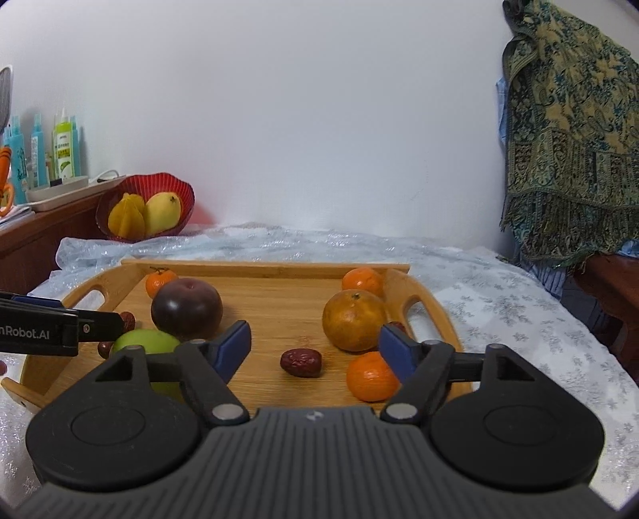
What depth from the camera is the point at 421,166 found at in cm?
60.4

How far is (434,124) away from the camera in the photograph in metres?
0.567

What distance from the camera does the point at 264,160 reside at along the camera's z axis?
2.054 ft

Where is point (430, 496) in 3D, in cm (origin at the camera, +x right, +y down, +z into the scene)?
(1.8, 3.8, 3.2)

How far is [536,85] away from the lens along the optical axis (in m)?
0.451

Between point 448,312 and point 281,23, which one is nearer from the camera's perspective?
point 448,312

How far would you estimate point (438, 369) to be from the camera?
75 mm

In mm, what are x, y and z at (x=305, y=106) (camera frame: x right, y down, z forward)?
(-24, -314, 576)

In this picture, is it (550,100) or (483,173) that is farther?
(483,173)

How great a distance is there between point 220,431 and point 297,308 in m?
0.248

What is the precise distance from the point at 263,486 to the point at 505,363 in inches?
3.12

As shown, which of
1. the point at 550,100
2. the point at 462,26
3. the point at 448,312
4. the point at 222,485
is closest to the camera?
the point at 222,485

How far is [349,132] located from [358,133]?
0.062 ft

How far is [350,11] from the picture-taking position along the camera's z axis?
0.481m

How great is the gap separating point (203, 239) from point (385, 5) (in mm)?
624

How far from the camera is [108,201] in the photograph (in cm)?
51.4

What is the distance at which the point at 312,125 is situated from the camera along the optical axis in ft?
1.938

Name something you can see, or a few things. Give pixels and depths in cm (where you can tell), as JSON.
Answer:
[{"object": "bamboo tray", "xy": [264, 268], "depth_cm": 34.9}, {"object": "dark plum", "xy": [187, 308], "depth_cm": 22.1}, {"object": "patterned cloth", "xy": [567, 132]}, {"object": "small tangerine", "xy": [372, 377], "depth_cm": 17.8}, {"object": "red bowl", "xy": [140, 188]}, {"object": "lone date", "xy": [300, 362], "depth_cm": 20.3}]
